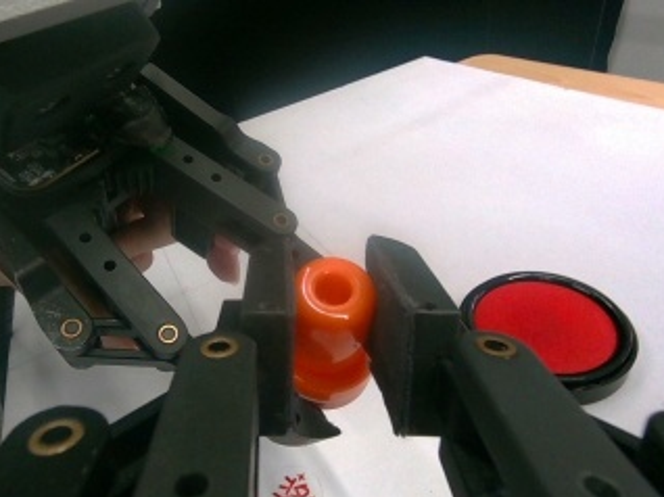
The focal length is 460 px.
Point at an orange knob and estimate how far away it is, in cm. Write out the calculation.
Position in the image: (335, 287)
Edges: (332, 406), (337, 258)
Apparent size = sqrt((337 - 332)^2 + (406 - 258)^2) = 148 px
Physical size: about 3.0 cm
Depth = focal length * physical size / apparent size = 460 * 3.0 / 148 = 9.3 cm
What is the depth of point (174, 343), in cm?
11.4
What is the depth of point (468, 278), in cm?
24.7
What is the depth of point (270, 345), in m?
0.068
